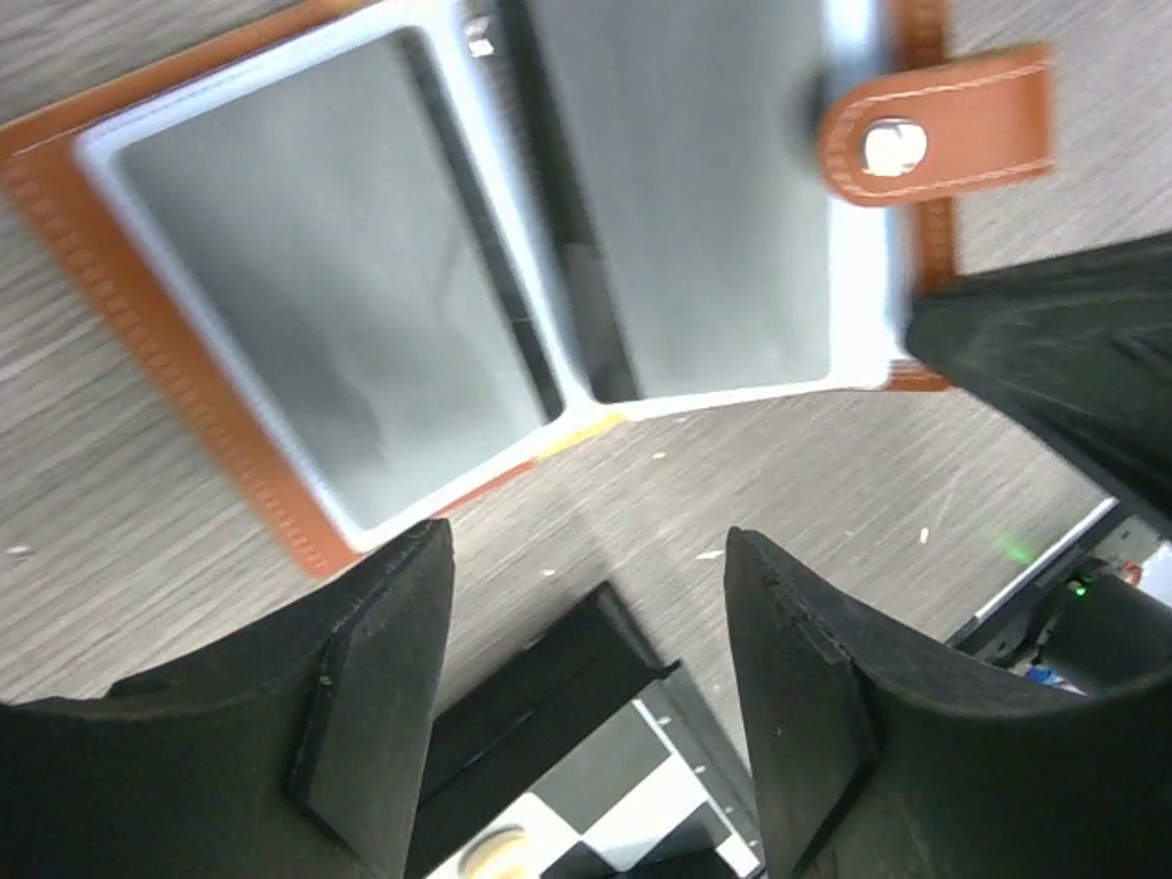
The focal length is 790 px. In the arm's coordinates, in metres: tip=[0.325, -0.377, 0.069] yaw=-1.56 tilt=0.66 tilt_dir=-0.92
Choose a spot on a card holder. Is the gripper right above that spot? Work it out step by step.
Card holder: pixel (299, 209)
Going straight down, the gripper lands at: (477, 437)
Offset right in the image ≈ -0.031 m
Offset up in the image ≈ 0.056 m
Image right, in the arm's axes = (cos(yaw), sin(yaw)) = (cos(-1.56), sin(-1.56)) = (0.011, -1.000)
Image up, in the arm's axes = (-sin(yaw), cos(yaw)) = (1.000, 0.011)
Move = offset right · image right + offset up · image up = -0.031 · (0.011, -1.000) + 0.056 · (1.000, 0.011) = (0.056, 0.032) m
Goal = tip + move = (0.325, -0.377) + (0.056, 0.032) = (0.381, -0.345) m
Distance to move = √(0.056² + 0.032²) = 0.064 m
Lined up (within 0.02 m)? 0.064 ≥ 0.02, so no
